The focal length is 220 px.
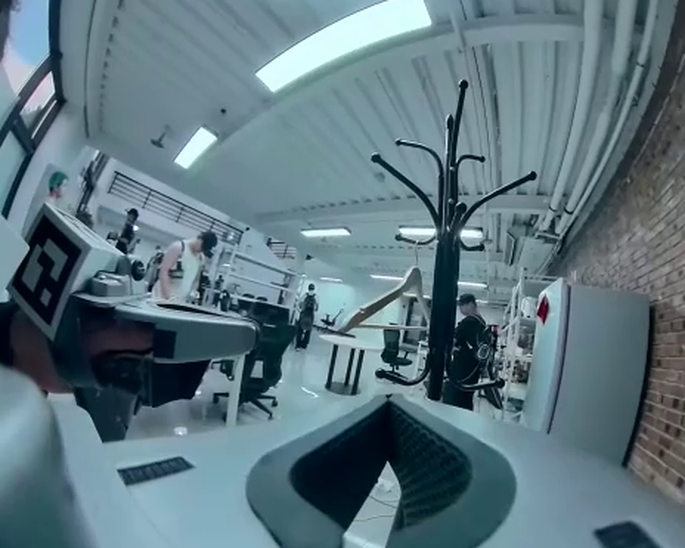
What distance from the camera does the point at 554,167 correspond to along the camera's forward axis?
146.7 centimetres

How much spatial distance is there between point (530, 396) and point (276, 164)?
3.741m

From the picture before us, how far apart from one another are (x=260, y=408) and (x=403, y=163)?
2.962 meters

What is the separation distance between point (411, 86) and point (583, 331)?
6.625 ft

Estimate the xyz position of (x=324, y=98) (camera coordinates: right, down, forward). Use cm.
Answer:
(-23.3, -158.0, 176.3)

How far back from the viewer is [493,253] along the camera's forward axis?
370.2 cm

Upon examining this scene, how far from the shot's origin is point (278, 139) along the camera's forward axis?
8.161 feet

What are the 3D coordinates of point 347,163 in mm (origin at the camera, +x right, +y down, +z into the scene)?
(26, -1369, 2632)

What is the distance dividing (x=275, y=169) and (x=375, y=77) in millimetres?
2102

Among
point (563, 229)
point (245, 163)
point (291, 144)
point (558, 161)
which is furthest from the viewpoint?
point (245, 163)

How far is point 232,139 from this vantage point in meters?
2.350

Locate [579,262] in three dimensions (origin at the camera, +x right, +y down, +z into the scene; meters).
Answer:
(2.551, -0.158, 1.588)

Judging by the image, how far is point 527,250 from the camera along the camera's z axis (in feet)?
8.785

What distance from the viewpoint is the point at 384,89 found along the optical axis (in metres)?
1.499

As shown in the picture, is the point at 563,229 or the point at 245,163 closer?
the point at 563,229

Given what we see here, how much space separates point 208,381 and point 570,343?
10.937 ft

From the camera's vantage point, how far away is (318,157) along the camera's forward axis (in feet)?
8.727

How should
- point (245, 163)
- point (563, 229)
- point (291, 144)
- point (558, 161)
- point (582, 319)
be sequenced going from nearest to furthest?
1. point (582, 319)
2. point (558, 161)
3. point (563, 229)
4. point (291, 144)
5. point (245, 163)

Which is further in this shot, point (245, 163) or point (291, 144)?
point (245, 163)

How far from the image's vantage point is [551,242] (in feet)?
6.962

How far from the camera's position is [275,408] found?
7.331ft

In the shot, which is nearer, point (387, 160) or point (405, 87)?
point (405, 87)

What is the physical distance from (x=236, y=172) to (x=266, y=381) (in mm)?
3154
